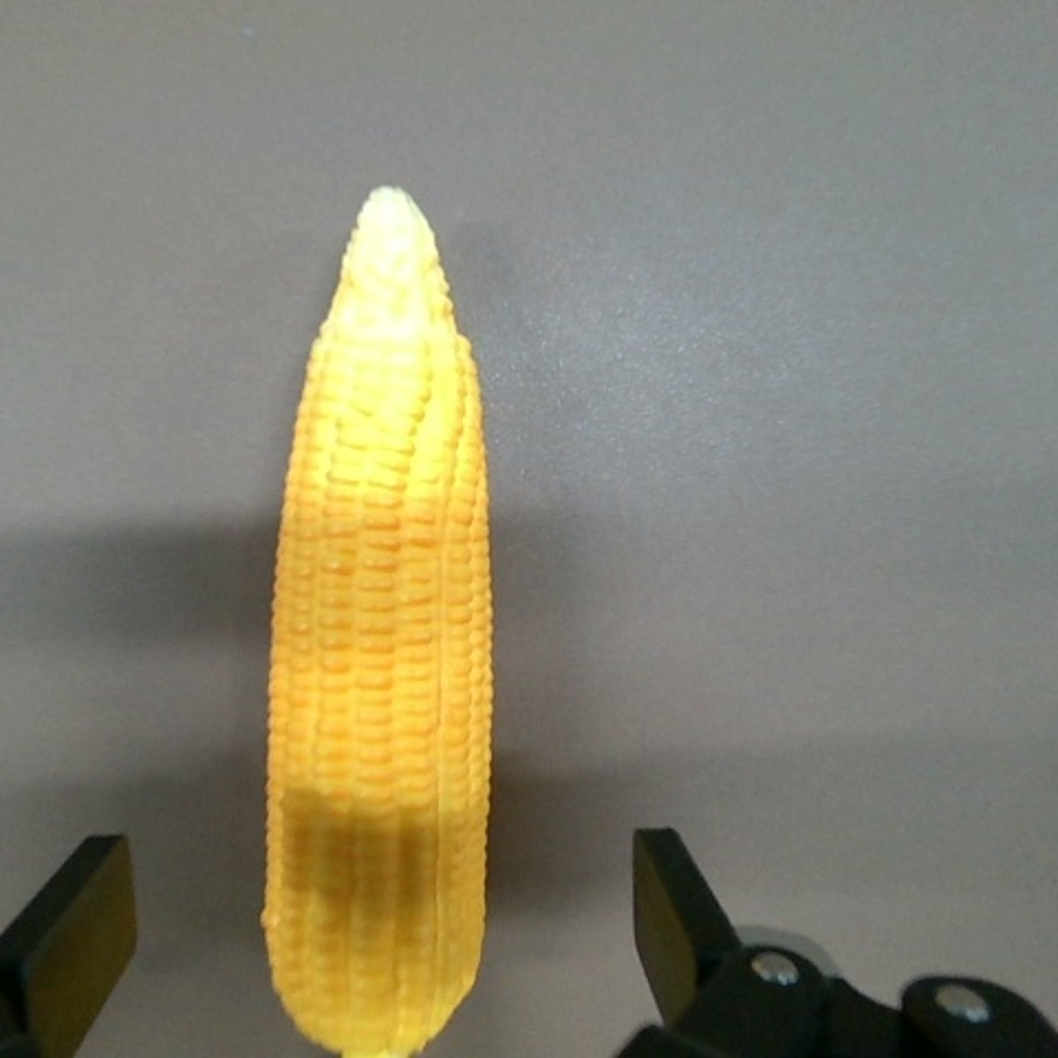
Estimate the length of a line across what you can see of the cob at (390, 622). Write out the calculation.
Actual size: about 4.4 cm
Edges: (273, 619), (489, 626)
Apparent size = sqrt((489 - 273)^2 + (626 - 619)^2) = 216 px
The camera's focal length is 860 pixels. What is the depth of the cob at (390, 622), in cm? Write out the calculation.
Depth = focal length * actual size / apparent size = 860 * 4.4 / 216 = 17.5 cm
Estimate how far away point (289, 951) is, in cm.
17.2
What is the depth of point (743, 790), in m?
0.210
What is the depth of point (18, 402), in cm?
20.6
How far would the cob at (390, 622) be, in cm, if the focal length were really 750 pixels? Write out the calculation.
Depth = focal length * actual size / apparent size = 750 * 4.4 / 216 = 15.3 cm
